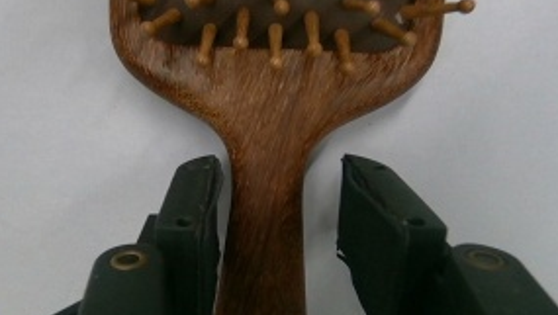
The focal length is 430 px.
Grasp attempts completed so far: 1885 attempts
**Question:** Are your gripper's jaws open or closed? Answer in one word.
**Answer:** Open

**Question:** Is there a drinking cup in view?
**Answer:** No, there isn't.

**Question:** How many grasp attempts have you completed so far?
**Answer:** I have completed 1885 grasp attempts so far.

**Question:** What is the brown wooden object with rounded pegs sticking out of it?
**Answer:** It is a wooden paddle hairbrush.

**Question:** How much farther from the viewer is the surface at [171, 173] than the hairbrush at [265, 108]? Answer in a sentence.
**Answer:** Taking the hairbrush at [265, 108] as the reference, the surface at [171, 173] is farther away by 2.6 centimeters.

